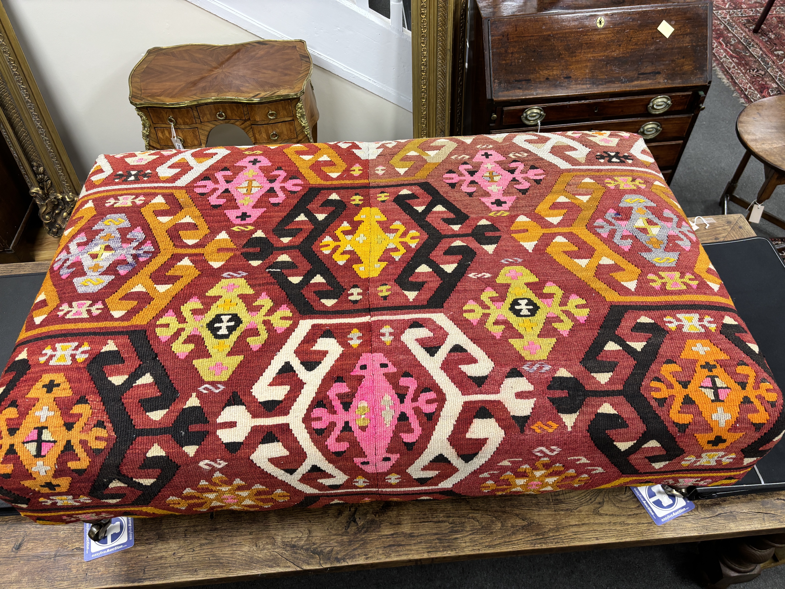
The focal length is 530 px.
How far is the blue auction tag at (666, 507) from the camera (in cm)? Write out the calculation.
Endpoints: (633, 486), (660, 525)
True size ≈ 11.6 cm
Size in pixels = √((660 − 633)² + (525 − 486)²) = 47 px
Depth = focal length × true size ÷ size in pixels = 530 × 11.6 ÷ 47 = 130.8 cm
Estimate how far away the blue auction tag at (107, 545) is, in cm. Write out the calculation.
Endpoints: (84, 538), (134, 538)
True size ≈ 12.0 cm
Size in pixels = 134 − 84 = 50 px
Depth = focal length × true size ÷ size in pixels = 530 × 12.0 ÷ 50 = 127.2 cm
